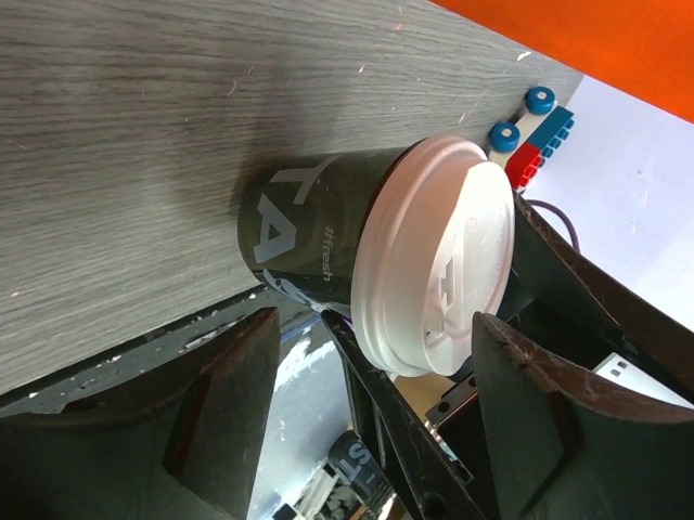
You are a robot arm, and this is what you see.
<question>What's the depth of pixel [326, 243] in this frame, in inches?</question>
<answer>About 6.5 in</answer>
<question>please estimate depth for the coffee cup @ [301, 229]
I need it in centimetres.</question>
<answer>About 17.5 cm</answer>
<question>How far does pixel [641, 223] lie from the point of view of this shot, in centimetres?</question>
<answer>About 65.3 cm</answer>
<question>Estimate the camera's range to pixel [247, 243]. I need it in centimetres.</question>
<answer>About 20.8 cm</answer>
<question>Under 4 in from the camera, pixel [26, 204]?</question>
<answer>No</answer>
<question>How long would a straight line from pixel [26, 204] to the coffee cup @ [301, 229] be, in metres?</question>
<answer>About 0.084 m</answer>
